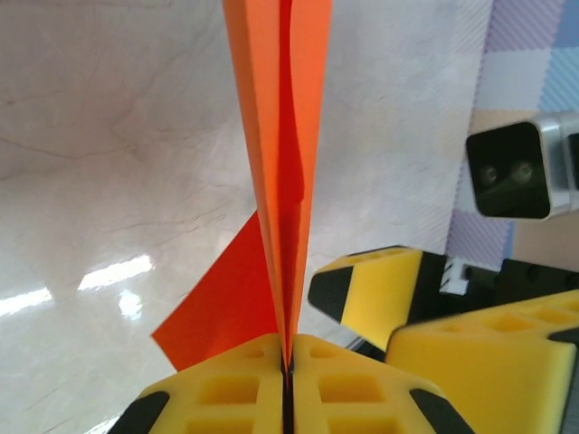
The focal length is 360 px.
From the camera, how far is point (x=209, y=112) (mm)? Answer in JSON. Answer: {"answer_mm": 173}
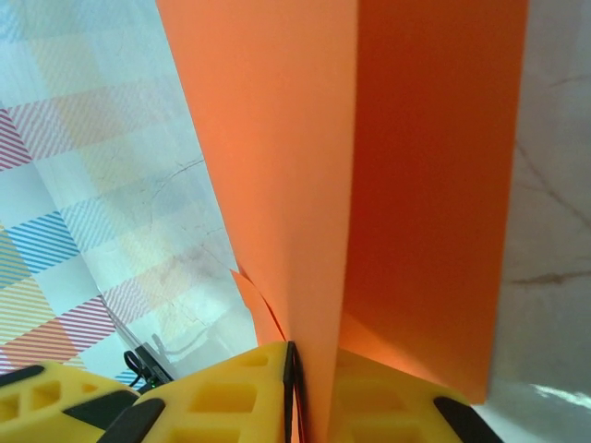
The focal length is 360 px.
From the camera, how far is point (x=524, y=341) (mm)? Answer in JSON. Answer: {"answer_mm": 67}
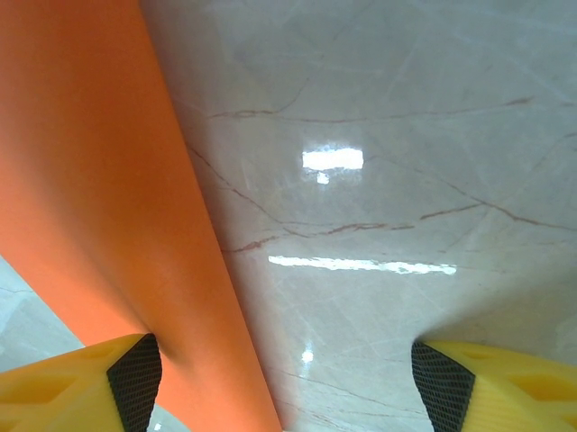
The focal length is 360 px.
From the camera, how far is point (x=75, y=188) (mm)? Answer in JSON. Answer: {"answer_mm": 71}
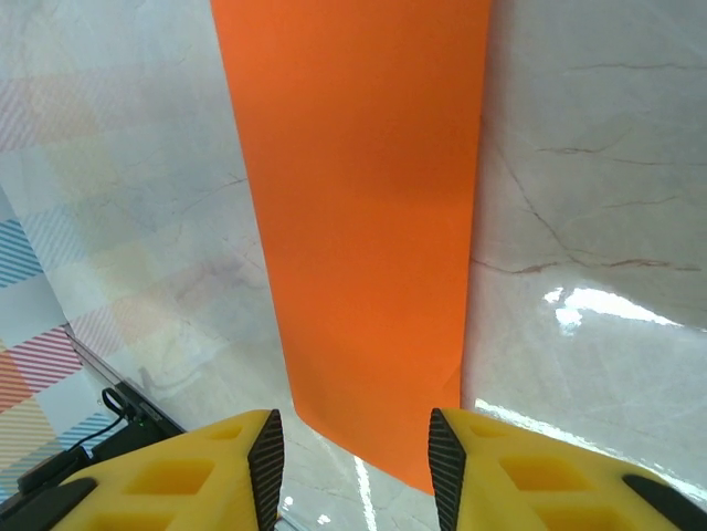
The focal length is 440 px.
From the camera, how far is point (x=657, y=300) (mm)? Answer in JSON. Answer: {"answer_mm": 96}
